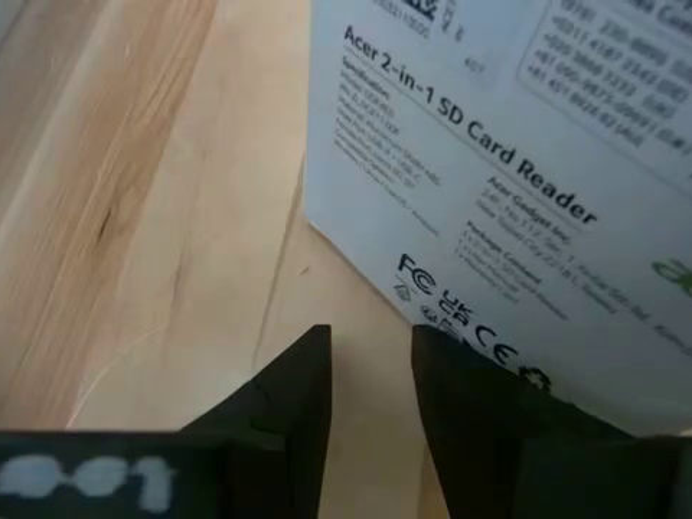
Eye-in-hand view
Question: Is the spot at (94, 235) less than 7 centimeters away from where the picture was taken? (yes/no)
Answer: no

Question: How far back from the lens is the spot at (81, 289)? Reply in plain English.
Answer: The depth is 13.1 centimeters.

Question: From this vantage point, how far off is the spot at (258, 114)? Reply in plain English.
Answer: Close to 14.9 centimeters.

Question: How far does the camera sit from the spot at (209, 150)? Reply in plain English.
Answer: The camera is 14.5 centimeters from the spot at (209, 150).

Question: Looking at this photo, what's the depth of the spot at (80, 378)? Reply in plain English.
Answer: That's 12.1 centimeters.

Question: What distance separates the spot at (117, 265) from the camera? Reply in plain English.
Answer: Approximately 13.3 centimeters.

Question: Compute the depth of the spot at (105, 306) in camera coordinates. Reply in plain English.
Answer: Around 12.8 centimeters.

